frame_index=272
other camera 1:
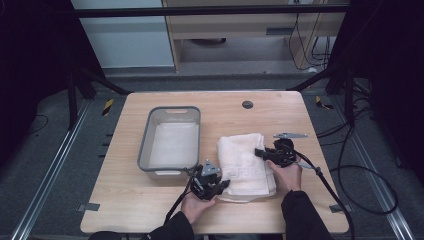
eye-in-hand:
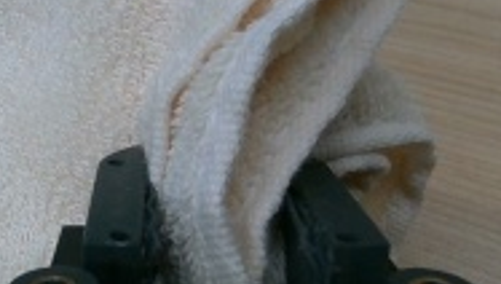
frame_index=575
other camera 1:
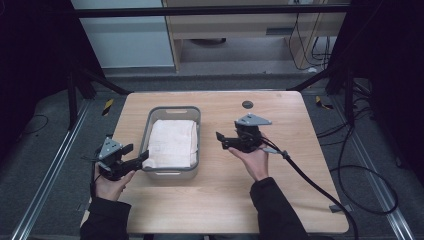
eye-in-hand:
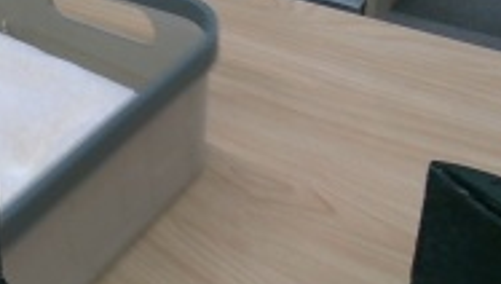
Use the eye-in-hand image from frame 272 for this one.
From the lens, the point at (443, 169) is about 6.3 in away.
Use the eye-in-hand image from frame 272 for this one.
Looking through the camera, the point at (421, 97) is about 6.9 in away.
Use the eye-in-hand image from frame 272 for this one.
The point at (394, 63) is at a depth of 7.2 in.
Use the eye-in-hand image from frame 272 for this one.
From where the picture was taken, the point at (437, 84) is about 6.9 in away.
